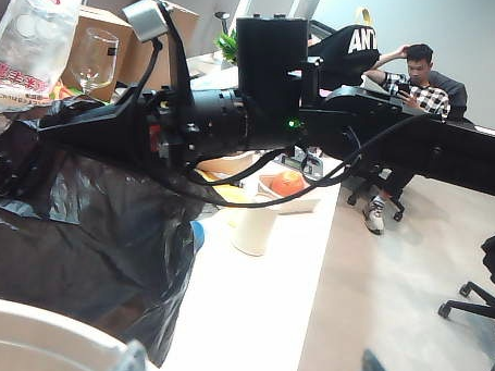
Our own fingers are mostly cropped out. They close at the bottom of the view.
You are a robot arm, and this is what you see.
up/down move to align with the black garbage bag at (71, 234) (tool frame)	Down: 6.0 inches
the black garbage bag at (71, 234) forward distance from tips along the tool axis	9.7 inches
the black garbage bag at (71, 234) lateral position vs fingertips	Left: 6.7 inches
